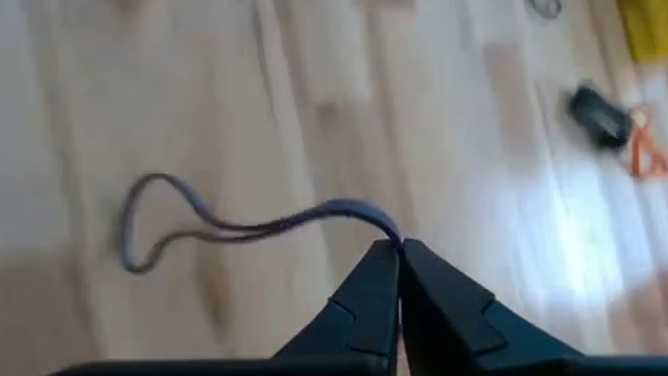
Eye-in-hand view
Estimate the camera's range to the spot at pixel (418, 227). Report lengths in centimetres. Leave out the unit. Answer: 23.5
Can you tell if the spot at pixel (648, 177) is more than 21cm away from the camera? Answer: yes
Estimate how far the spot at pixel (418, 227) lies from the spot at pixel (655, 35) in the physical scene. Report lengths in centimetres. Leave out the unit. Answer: 27.5
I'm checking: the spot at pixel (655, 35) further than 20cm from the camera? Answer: yes
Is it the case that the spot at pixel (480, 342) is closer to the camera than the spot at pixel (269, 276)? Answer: yes
